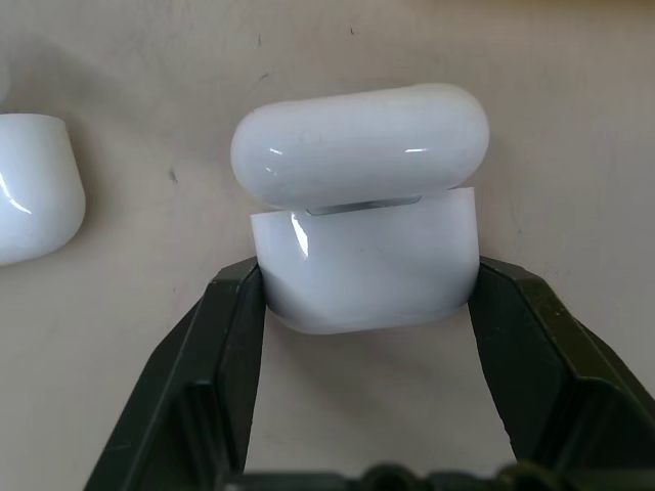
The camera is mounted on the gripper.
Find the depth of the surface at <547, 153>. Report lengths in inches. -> about 3.7 inches
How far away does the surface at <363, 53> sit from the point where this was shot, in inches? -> about 3.7 inches
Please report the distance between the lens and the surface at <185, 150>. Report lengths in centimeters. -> about 9.5 centimeters
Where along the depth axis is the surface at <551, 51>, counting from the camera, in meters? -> about 0.096 meters
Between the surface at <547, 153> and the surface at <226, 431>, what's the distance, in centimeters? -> about 9.1 centimeters
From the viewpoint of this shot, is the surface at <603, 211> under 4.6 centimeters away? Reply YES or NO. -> NO
